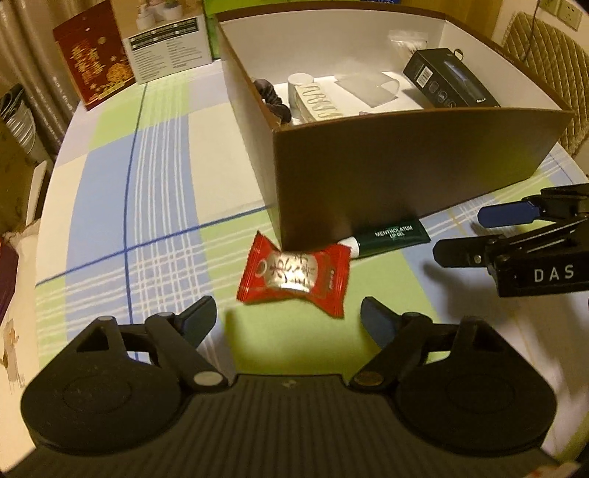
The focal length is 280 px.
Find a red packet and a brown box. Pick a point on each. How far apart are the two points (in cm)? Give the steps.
Red packet: pixel (275, 274), depth ≈ 17.4 cm
Brown box: pixel (332, 179), depth ≈ 13.5 cm
Gap in the image plane ≈ 6.1 cm
Depth gap = 17.4 - 13.5 = 3.9 cm
Distance = √(gap in the image plane² + depth gap²) = √(6.1² + 3.9²) = 7.2 cm
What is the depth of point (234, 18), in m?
0.226
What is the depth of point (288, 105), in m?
0.297
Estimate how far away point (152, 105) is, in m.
0.316
